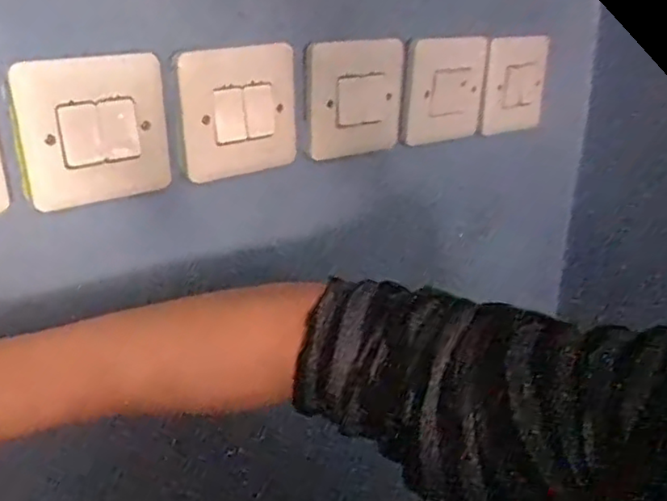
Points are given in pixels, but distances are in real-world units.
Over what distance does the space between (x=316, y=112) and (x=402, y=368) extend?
194mm

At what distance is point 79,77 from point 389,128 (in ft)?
0.753

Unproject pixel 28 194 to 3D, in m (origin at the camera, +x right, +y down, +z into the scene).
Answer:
(-0.163, -0.030, 0.346)

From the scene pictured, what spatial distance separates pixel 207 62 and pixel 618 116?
0.410 m

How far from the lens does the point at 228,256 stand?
17.67 inches

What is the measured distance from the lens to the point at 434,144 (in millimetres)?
526

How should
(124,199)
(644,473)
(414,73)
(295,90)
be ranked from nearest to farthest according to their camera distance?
(644,473)
(124,199)
(295,90)
(414,73)

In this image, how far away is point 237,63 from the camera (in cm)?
38.8

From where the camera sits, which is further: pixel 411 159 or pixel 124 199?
pixel 411 159

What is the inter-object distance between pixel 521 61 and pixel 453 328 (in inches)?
12.42

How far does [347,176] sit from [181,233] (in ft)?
0.462

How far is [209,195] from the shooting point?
1.364 feet

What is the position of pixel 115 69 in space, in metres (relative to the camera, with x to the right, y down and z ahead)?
(-0.117, -0.096, 0.345)

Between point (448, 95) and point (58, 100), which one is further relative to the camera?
point (448, 95)

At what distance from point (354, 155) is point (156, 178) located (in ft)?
0.529

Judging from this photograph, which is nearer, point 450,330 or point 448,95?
point 450,330

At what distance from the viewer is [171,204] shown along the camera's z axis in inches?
15.68

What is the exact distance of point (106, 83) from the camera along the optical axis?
1.131 ft

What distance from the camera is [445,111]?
516 mm

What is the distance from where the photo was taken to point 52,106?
33.4 centimetres

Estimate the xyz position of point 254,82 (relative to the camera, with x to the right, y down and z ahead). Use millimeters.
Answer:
(-49, -104, 400)

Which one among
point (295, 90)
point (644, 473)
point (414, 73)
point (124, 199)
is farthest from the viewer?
point (414, 73)

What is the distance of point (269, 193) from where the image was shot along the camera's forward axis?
0.450 metres
